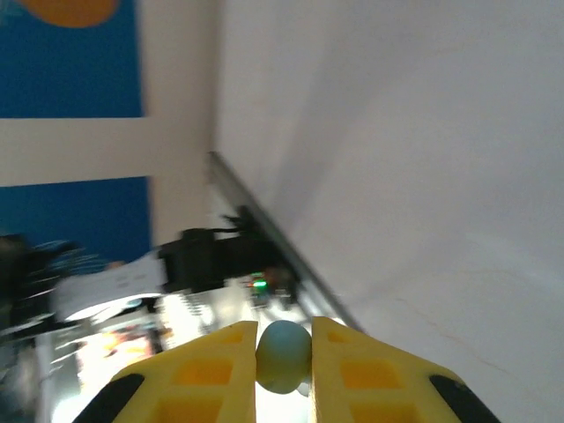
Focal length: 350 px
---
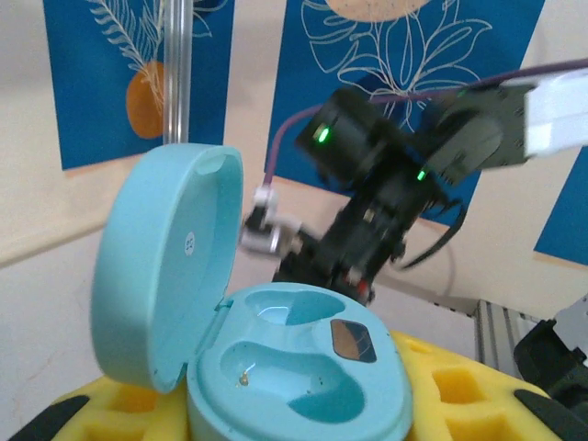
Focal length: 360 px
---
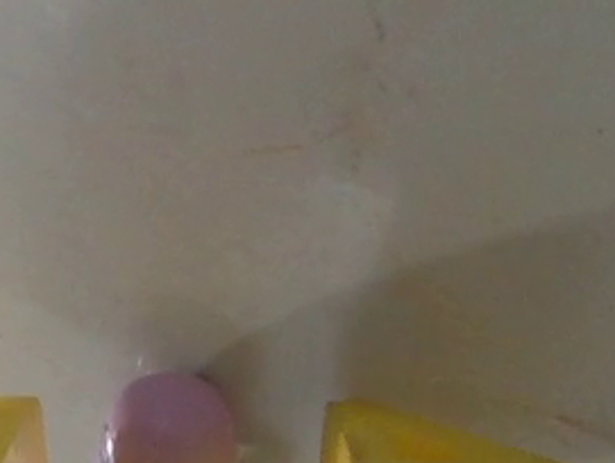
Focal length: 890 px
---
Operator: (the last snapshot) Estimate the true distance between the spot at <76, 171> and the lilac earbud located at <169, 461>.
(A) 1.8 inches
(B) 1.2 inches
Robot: (B)
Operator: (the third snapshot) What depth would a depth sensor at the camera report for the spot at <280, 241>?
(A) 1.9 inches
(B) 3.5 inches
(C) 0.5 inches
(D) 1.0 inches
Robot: (B)
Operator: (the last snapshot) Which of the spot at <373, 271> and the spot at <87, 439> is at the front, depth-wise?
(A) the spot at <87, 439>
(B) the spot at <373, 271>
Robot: (B)
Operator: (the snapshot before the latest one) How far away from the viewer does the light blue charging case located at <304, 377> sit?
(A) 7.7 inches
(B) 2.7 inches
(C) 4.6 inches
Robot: (B)
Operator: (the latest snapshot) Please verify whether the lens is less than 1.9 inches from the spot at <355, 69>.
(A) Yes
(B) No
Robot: (B)
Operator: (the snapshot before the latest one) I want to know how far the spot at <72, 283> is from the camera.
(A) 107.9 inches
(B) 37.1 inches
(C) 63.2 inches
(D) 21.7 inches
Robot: (D)
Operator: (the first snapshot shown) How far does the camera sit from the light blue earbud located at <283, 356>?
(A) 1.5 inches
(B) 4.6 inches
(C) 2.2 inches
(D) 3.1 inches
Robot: (D)
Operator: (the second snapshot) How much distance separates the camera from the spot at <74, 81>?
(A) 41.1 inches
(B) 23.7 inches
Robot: (B)
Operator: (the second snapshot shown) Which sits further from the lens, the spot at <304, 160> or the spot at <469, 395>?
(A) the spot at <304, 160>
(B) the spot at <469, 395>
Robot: (A)
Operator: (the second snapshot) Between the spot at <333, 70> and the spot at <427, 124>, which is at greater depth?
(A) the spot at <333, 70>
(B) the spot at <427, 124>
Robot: (A)
